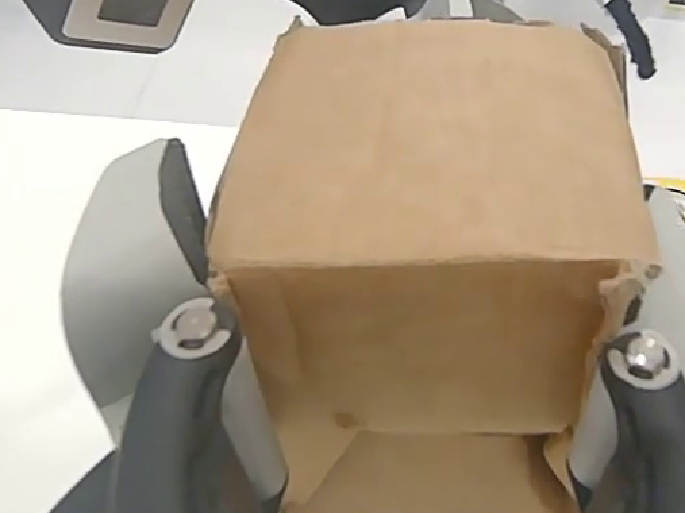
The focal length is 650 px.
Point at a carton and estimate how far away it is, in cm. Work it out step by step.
Position in the image: (433, 242)
Edges: (211, 267), (638, 293)
Apparent span = sqrt((638 - 211)^2 + (293 - 267)^2) = 428 px
Actual span ≈ 6.2 cm
Distance from the camera = focal length * actual span / apparent span = 650 * 6.2 / 428 = 9.4 cm
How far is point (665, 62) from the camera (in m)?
2.568
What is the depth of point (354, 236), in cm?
9.5
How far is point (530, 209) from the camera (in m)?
0.097
